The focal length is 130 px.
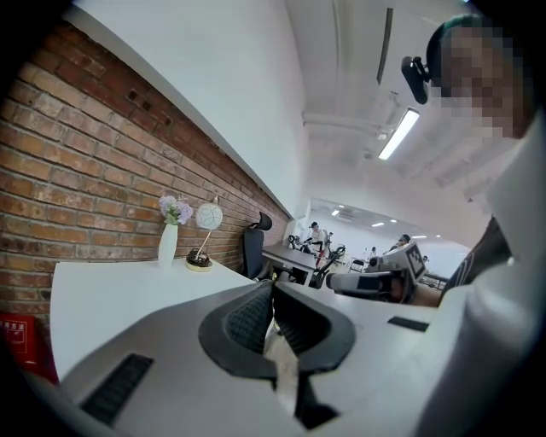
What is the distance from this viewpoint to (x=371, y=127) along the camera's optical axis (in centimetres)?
134.6

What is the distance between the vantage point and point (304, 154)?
7.933ft

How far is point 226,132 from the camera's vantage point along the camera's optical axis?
0.566 m

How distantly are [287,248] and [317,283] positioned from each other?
0.893 meters

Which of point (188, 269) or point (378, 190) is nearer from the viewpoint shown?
point (188, 269)

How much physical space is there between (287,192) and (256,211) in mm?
660

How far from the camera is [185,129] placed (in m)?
0.479

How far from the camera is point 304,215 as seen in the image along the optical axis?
326.6cm

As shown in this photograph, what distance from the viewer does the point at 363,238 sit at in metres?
4.190

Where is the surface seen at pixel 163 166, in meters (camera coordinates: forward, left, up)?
(0.449, 0.489, 0.233)

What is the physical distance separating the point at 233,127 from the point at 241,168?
1.307 feet

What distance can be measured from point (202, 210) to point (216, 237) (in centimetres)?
41.5

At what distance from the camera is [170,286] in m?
0.395

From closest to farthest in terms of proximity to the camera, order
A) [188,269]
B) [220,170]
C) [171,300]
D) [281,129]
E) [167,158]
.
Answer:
[171,300] < [167,158] < [188,269] < [220,170] < [281,129]

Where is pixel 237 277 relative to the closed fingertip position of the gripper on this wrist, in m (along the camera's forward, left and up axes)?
(0.577, 0.211, -0.288)

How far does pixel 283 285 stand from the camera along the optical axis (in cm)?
10.0

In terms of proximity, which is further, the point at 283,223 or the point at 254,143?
the point at 283,223

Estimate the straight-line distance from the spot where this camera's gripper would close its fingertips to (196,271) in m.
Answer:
0.660

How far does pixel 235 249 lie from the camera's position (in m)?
1.218

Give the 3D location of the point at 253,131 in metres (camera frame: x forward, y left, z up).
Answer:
(0.764, 0.129, 0.586)

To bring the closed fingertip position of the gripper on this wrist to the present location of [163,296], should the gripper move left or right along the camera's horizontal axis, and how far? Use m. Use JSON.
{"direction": "left", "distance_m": 0.396}

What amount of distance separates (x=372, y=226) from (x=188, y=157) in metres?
5.470

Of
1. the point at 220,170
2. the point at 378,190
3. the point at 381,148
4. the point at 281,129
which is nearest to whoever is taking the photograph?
the point at 220,170

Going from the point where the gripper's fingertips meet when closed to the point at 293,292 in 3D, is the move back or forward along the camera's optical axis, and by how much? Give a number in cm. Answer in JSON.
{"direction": "back", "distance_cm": 2.2}

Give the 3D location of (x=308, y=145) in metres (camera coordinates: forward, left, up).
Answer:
(2.507, -0.757, 1.566)

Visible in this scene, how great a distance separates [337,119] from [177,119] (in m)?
2.012

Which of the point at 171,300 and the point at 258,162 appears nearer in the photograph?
the point at 171,300
